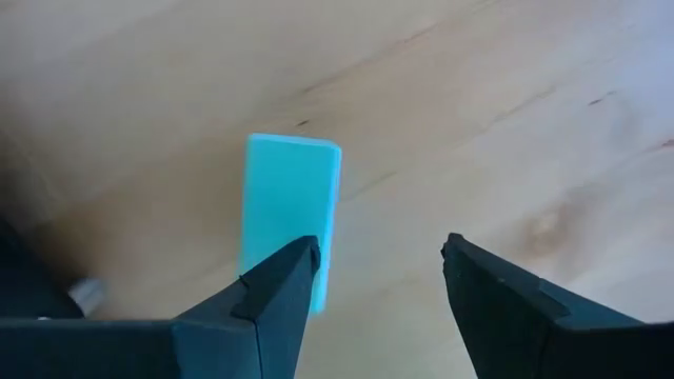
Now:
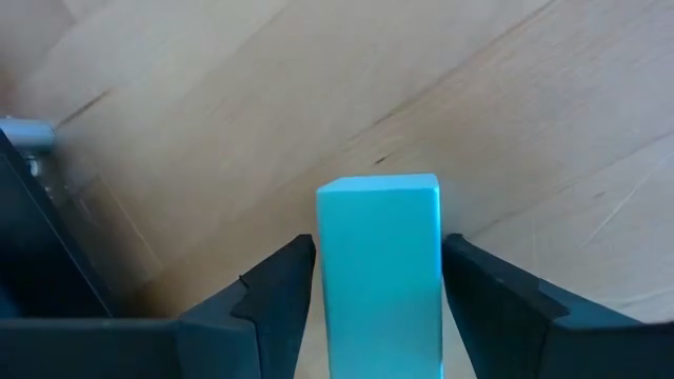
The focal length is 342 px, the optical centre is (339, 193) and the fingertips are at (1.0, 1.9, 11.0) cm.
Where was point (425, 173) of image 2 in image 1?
[334, 139]
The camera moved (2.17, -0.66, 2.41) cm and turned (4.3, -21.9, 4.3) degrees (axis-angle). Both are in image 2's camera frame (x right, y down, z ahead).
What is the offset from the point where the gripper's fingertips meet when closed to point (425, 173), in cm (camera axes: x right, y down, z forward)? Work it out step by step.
In image 1: (334, 139)
Lens distortion: small
Without the rotation = (334, 139) rotated by (-4.3, 21.9, -4.3) degrees = (467, 158)
Shift in x = 467 - 425 = 42 px
Pixels from centre = 467 - 339 = 128 px
Depth = (focal length * move right - pixels from centre * move ahead) / shift = (342 * 2.17 - 128 * 2.41) / 42 = (742.14 - 308.48) / 42 = 433.66 / 42 = 10.3 cm
Right of the camera = (x - centre x) * depth / focal length = (425 - 339) * 10.3 / 342 = 2.6 cm
Down from the camera = (y - centre y) * depth / focal length = (173 - 193) * 10.3 / 342 = -0.6 cm
Offset = (right, down, depth) - fingertips = (2.6, -0.6, 10.3) - (1.0, 1.9, 11.0) = (1.6, -2.5, -0.7) cm
If I closed now, would that point be between the fingertips? no
